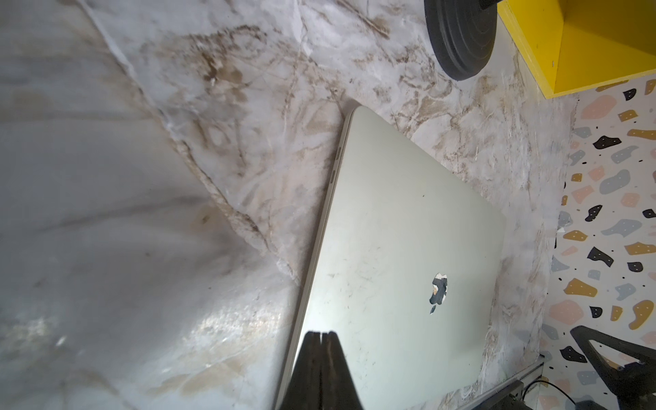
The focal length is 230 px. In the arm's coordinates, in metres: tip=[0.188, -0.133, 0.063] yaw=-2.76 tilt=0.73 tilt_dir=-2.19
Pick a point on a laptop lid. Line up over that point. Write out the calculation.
Laptop lid: pixel (401, 231)
Where the gripper would land: (270, 295)
Gap right in the image ≈ 0.110 m
Gap up in the image ≈ 0.026 m
Image right, in the arm's axes = (cos(yaw), sin(yaw)) = (cos(-2.76), sin(-2.76)) = (-0.928, -0.372)
Image up, in the arm's axes = (-sin(yaw), cos(yaw)) = (0.372, -0.928)
Move = gap right × image right + gap up × image up = 0.110 × (-0.928, -0.372) + 0.026 × (0.372, -0.928) = (-0.092, -0.065) m
Goal = tip + move = (0.188, -0.133) + (-0.092, -0.065) = (0.096, -0.198) m
Length of the move = √((-0.092)² + (-0.065)²) = 0.113 m
Lined up to begin with (within 0.02 m)? 0.113 ≥ 0.02, so no
